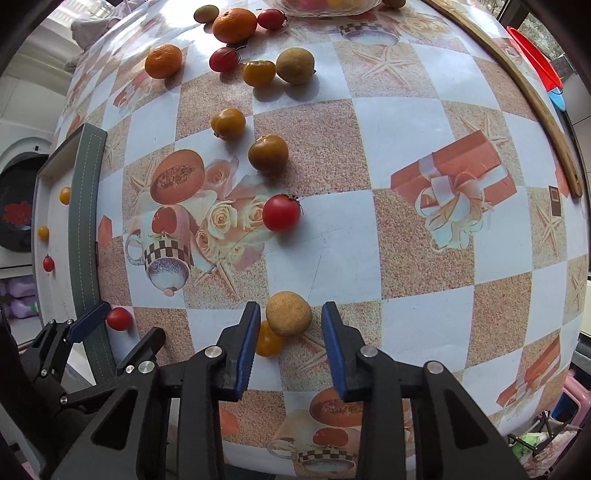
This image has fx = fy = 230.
Edge to edge, how wide is the tan round fruit at (288, 310)?
A: 0.9 inches
B: 0.5 inches

A: 0.9 inches

